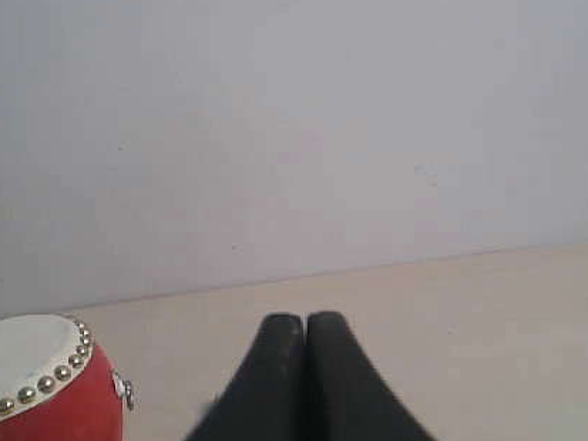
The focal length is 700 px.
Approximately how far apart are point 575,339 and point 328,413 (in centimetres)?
53.0

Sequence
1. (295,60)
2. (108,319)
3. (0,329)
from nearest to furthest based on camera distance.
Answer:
(0,329), (295,60), (108,319)

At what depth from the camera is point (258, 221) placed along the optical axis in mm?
711

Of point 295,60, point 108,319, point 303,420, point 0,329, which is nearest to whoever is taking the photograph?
point 303,420

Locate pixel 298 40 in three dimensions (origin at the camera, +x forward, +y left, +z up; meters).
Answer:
(0.636, -0.004, 0.166)

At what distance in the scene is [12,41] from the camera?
64.2 centimetres

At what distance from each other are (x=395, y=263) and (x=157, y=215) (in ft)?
0.81

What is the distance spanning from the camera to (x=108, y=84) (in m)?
0.66

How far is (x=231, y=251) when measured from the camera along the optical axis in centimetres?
72.4

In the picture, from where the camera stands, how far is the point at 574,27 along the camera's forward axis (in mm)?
628

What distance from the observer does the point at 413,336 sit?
60.1cm

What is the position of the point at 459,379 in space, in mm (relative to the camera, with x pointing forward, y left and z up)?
(538, -124, -118)

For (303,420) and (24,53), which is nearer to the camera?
(303,420)

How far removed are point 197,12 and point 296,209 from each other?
0.21m

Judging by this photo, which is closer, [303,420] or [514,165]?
[303,420]

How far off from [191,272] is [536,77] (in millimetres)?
391

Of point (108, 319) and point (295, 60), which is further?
point (108, 319)

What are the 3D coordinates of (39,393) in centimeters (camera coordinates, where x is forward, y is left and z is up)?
(41.8, 14.7, -9.9)

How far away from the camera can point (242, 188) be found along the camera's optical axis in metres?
0.70

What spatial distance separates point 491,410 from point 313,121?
1.002 feet

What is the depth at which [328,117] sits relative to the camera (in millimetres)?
665

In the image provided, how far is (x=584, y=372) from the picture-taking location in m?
0.53

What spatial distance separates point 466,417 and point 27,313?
48.0cm
